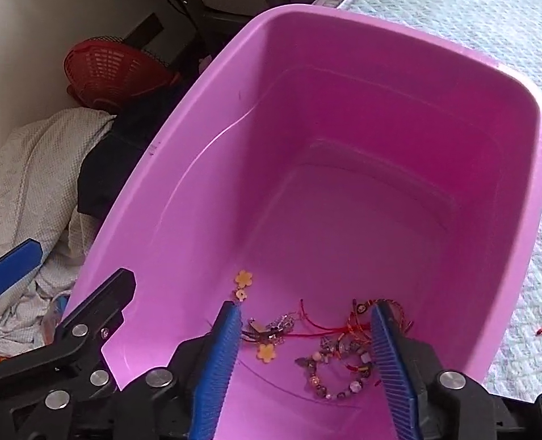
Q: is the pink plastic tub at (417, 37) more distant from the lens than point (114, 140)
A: Nope.
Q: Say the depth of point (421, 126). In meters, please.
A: The depth is 0.297 meters.
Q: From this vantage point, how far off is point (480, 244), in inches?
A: Depth: 8.7 inches.
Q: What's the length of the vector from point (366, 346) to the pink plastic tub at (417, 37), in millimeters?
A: My estimate is 285 millimeters.
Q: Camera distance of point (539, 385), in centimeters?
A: Around 25.9 centimeters.
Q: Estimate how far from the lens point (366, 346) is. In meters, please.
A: 0.325 meters from the camera.
